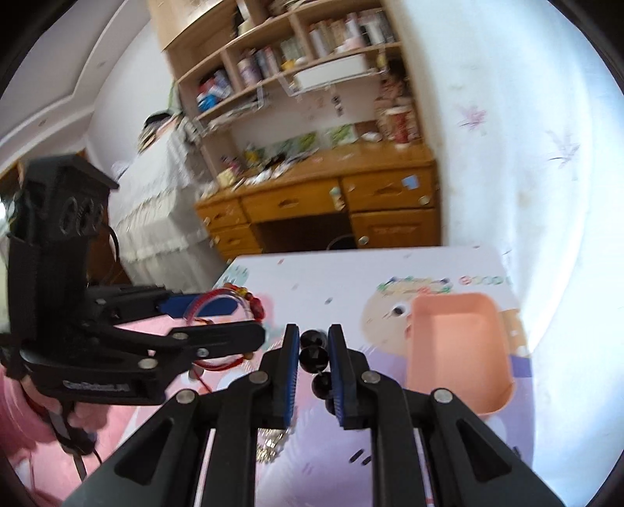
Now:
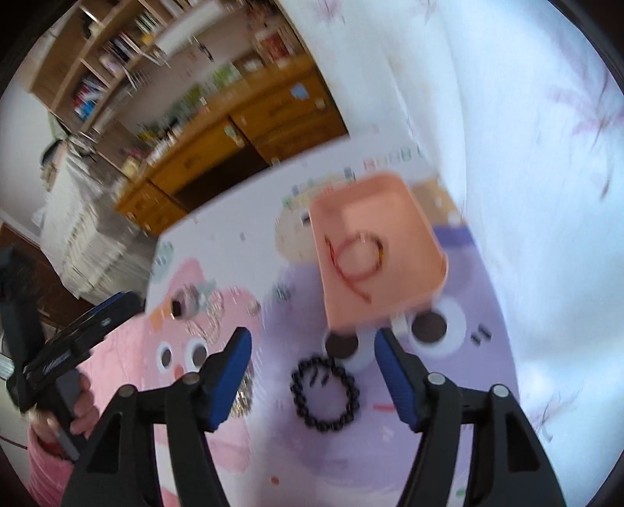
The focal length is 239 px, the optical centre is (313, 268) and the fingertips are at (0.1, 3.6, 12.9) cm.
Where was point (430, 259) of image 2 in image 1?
[497, 381]
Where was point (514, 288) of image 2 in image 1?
[556, 418]
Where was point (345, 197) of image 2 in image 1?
[442, 304]
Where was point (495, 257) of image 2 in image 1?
[548, 392]
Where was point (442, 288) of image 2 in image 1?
[501, 408]
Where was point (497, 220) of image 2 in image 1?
[563, 361]
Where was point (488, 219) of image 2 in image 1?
[554, 360]
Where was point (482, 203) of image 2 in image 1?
[552, 345]
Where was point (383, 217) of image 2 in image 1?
[467, 333]
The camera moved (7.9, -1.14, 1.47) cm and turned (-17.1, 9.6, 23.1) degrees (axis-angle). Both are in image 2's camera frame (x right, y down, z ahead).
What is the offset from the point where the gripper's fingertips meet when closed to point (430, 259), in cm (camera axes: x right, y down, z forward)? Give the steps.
In image 1: (497, 381)
Lens distortion: too large to triangulate
Depth ≈ 25.1 cm
Right of the camera ≈ 13.4 cm
Down from the camera ≈ -1.0 cm
From the fingertips = (right, down, depth) - fingertips = (13.4, -1.0, 25.1) - (0.1, 3.6, 12.9) = (13.3, -4.6, 12.2) cm
Between the fingers? no
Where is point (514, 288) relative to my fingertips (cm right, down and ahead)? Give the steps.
In image 1: (556, 418)
Lens distortion: too large to triangulate
Depth ≈ 15.5 cm
Right of the camera ≈ 17.8 cm
Down from the camera ≈ 1.8 cm
From the fingertips = (right, down, depth) - fingertips = (17.8, 1.8, 15.5) - (0.1, 3.6, 12.9) = (17.7, -1.8, 2.6) cm
Between the fingers? no
